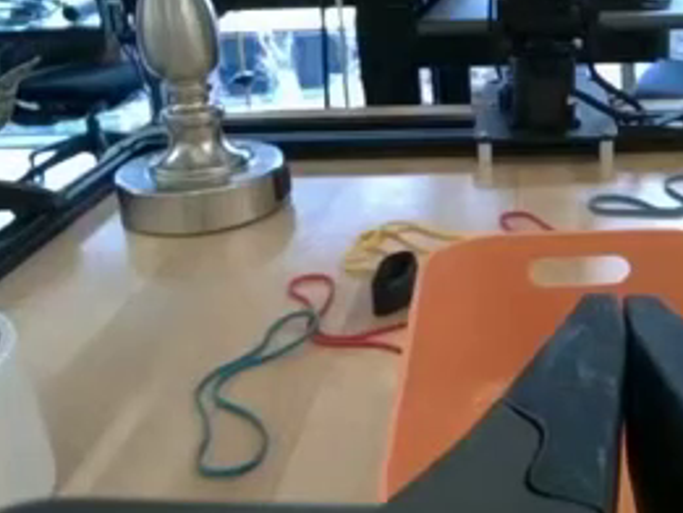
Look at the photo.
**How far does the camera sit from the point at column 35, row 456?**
Roughly 0.384 m from the viewpoint.

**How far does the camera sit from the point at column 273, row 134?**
Roughly 0.822 m from the viewpoint.

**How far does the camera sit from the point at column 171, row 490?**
Roughly 0.387 m from the viewpoint.

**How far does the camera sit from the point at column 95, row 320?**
Roughly 0.542 m from the viewpoint.

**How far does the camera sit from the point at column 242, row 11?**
Roughly 1.233 m from the viewpoint.

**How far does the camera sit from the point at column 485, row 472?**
Roughly 0.063 m from the viewpoint.

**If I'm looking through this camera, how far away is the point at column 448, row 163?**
Somewhere near 0.730 m.

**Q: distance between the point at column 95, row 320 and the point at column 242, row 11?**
That's roughly 0.791 m.

